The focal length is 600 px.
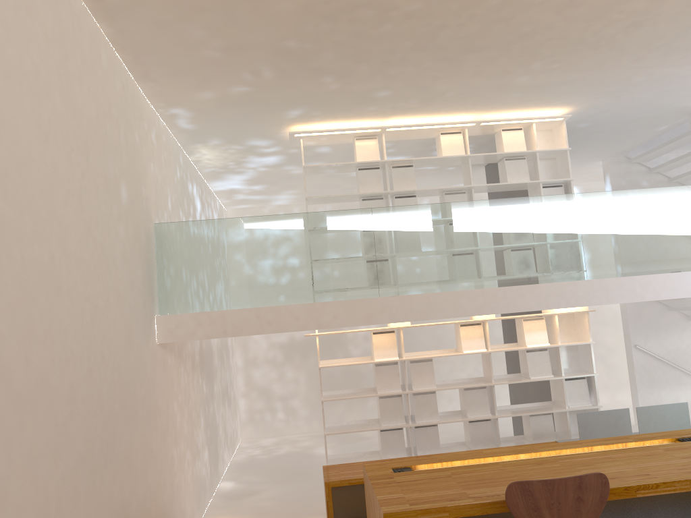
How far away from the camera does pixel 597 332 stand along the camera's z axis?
10517 millimetres

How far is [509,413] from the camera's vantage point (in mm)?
6190

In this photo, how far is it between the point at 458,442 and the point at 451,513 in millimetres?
4335

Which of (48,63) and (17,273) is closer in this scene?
(17,273)

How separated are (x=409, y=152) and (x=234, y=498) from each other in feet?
15.1

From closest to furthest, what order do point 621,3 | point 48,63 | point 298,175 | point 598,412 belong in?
point 48,63 → point 621,3 → point 598,412 → point 298,175

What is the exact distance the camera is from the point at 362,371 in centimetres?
1016

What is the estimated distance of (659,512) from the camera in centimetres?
302

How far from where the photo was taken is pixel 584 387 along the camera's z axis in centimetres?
628

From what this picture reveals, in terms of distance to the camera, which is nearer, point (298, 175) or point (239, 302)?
point (239, 302)

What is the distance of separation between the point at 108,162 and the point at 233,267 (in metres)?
1.44

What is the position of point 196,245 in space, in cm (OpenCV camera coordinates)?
(-124, -11, 497)

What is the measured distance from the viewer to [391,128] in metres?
6.21

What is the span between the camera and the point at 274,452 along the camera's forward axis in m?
8.77

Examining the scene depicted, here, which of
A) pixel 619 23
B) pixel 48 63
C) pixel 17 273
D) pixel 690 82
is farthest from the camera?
pixel 690 82

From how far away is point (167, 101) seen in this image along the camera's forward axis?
17.0ft

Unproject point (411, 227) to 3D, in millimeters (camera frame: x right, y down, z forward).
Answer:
(568, -268, 5114)

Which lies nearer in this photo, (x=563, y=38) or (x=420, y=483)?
(x=420, y=483)

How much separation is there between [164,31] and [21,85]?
1588 millimetres

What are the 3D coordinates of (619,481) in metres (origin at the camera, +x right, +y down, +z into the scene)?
(1.08, 0.87, 2.35)

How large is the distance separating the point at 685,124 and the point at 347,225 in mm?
6587

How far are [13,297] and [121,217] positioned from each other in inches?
66.4

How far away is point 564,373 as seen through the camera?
643 centimetres
